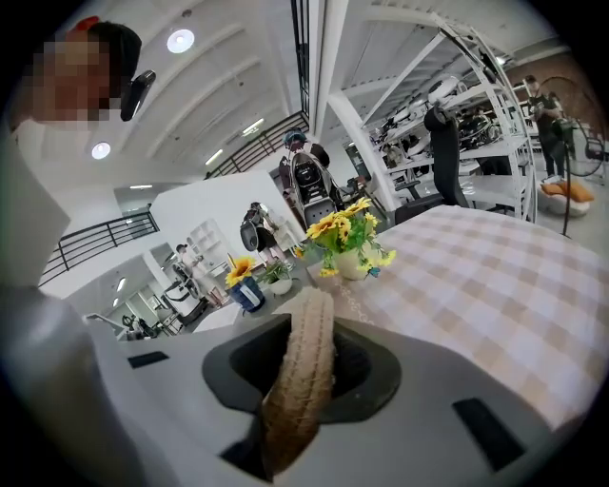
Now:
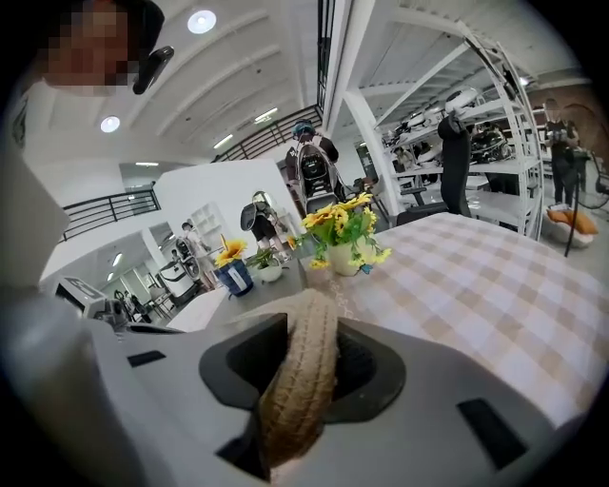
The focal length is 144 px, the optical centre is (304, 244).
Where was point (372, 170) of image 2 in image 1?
[364, 169]
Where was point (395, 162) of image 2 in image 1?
[385, 157]
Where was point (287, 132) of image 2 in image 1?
[276, 141]
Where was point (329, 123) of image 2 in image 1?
[316, 127]
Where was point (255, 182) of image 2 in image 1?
[249, 194]
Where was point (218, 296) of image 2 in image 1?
[230, 312]
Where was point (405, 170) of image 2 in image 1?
[397, 165]
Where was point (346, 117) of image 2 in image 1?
[332, 120]
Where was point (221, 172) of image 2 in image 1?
[215, 188]
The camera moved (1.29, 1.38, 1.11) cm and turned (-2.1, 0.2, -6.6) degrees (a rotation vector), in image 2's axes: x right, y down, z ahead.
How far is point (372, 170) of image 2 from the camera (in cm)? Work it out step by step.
Match in image 1: (364, 169)
Lens distortion: too large to triangulate
Depth by eye ≈ 583.8 cm
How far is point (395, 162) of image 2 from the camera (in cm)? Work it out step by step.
Match in image 1: (385, 157)
Lens distortion: too large to triangulate
Depth by eye ≈ 187.6 cm
